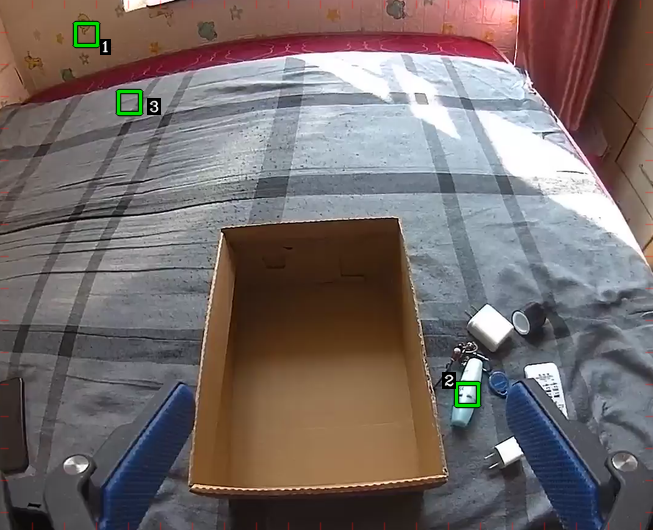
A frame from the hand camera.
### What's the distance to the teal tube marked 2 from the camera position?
The camera is 39.9 centimetres from the teal tube marked 2.

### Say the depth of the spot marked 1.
Around 110.0 centimetres.

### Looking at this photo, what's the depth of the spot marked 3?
About 88.8 centimetres from the camera.

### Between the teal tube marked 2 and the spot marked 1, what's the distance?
174.7 centimetres or so.

